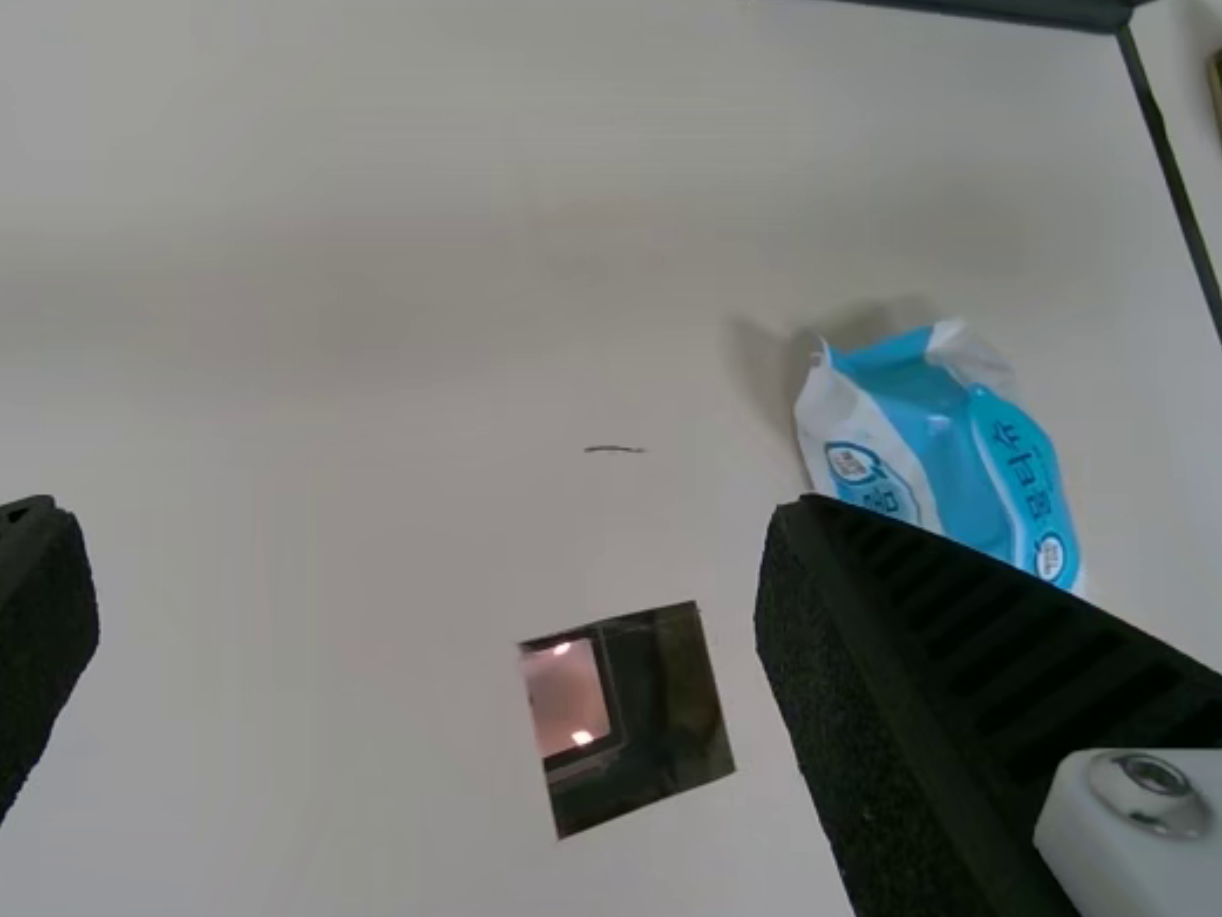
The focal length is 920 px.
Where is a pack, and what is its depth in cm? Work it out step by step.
Position in the image: (948, 458)
Edges: (807, 374), (1060, 475)
Size in the image = √((1060 − 807)² + (475 − 374)²) = 272 px
True size ≈ 8.8 cm
Distance = focal length × true size / size in the image = 920 × 8.8 / 272 = 29.8 cm
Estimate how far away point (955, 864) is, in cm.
6.7
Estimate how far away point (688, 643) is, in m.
0.310
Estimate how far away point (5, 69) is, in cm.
26.1
